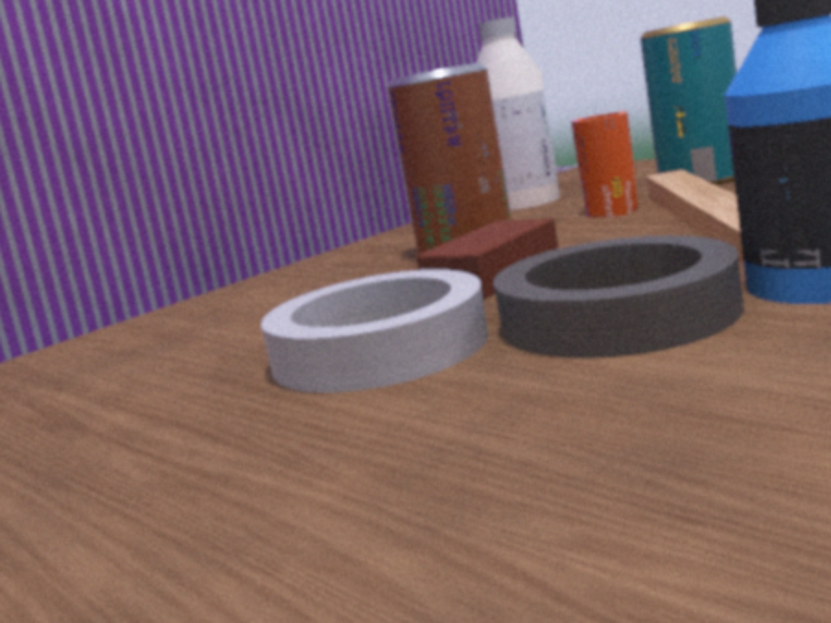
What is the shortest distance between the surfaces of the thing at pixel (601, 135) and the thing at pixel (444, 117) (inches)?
2.6
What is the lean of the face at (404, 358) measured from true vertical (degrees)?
0
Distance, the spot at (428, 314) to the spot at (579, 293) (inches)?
2.4
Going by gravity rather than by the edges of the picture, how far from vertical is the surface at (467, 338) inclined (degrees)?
0
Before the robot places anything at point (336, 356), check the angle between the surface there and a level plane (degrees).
90
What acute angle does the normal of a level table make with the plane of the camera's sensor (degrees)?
15
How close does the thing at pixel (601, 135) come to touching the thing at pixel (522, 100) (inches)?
3.0
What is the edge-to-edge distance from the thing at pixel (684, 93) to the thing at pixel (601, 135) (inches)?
2.0
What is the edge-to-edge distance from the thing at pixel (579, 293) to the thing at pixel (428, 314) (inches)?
0.2
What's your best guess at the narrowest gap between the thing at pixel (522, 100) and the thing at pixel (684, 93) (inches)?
3.2
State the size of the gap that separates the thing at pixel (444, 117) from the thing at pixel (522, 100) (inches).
4.4
